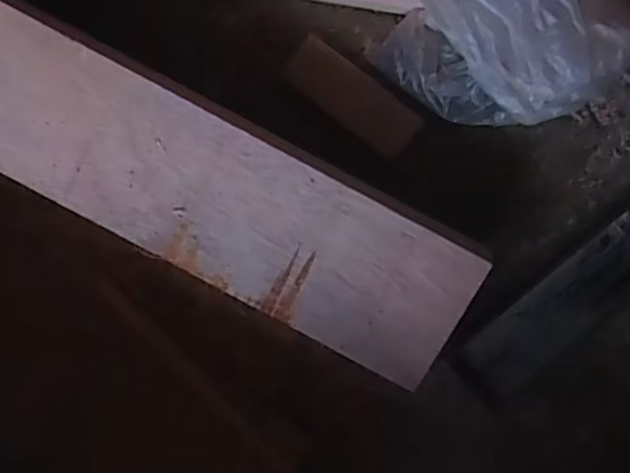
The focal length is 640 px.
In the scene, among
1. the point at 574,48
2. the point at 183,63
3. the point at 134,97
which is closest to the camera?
the point at 574,48

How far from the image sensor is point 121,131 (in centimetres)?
32.0

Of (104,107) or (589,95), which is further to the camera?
(104,107)

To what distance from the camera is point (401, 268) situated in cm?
31.3

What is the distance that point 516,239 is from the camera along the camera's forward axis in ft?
1.126

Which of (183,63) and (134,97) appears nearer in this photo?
(134,97)

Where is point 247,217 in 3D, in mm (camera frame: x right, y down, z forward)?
(-33, -9, 319)

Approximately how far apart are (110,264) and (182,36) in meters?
0.133

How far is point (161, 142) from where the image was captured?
0.318 m

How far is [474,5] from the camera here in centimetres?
26.6

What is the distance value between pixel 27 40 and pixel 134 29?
5.3 cm

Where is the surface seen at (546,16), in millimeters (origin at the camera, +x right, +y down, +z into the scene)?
(96, -91, 264)

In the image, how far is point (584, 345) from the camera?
0.334m

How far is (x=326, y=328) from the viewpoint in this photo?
325 mm

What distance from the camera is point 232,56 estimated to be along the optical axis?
34.9 centimetres

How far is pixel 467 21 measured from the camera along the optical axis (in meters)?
0.268

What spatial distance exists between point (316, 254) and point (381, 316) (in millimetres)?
45

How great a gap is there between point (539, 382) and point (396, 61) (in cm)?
18.7

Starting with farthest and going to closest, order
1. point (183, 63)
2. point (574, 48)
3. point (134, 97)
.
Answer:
point (183, 63) → point (134, 97) → point (574, 48)

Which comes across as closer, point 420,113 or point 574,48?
point 574,48

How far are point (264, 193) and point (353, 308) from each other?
0.072 m

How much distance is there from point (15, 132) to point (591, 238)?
0.301 m

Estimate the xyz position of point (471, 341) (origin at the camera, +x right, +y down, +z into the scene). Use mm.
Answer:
(84, 56, 340)
